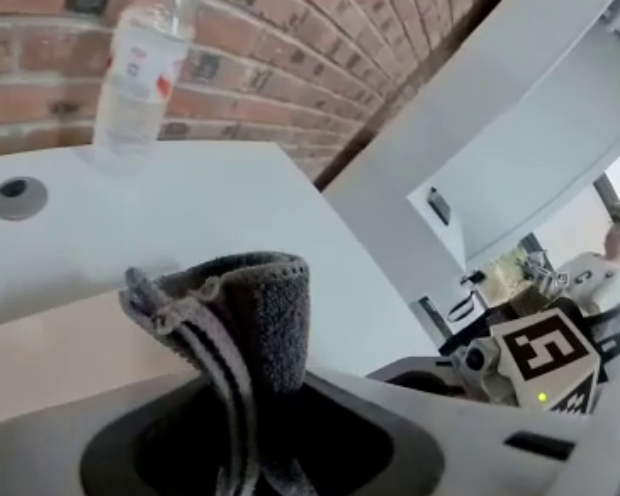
Q: Which is at less depth: the spot at <437, 92> or the cloth located at <250, 367>?
A) the spot at <437, 92>
B) the cloth located at <250, 367>
A: B
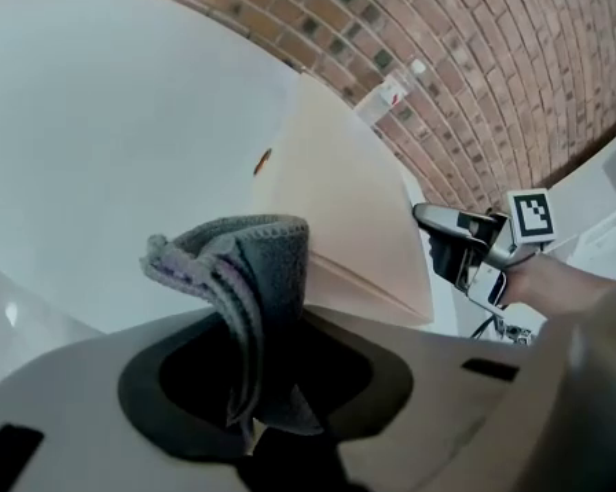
Q: Which is at less depth: the spot at <391, 44> or the spot at <443, 142>?
A) the spot at <391, 44>
B) the spot at <443, 142>
A: A
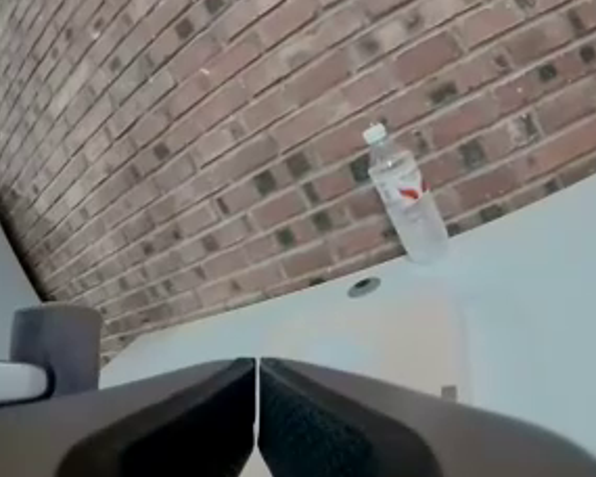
Q: Which is at less depth: the spot at <226, 197> or the board located at <408, 337>?
A) the spot at <226, 197>
B) the board located at <408, 337>
A: B
